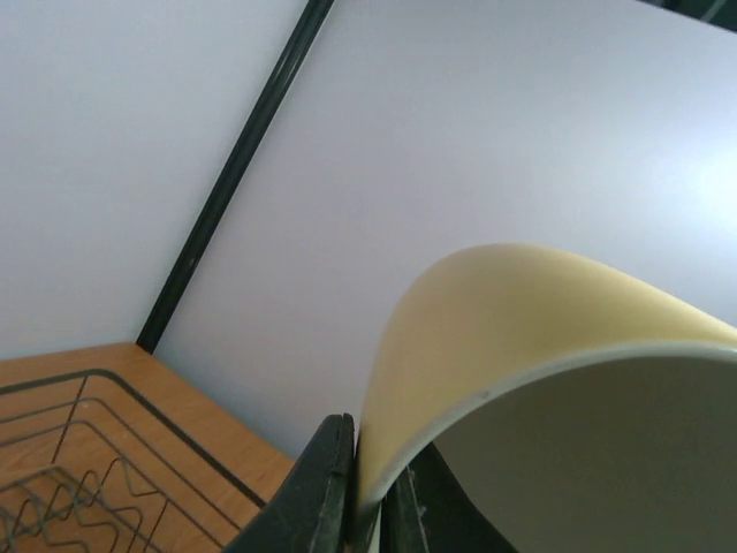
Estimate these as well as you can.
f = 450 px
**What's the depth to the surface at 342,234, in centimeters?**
Depth: 82.7 centimetres.

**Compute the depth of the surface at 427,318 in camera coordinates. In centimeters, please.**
That's 9.0 centimetres.

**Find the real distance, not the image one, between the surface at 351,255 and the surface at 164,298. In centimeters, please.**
Best guess: 39.8 centimetres.

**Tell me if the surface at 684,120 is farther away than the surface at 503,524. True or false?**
true

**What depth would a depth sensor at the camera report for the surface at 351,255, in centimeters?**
About 82.1 centimetres.

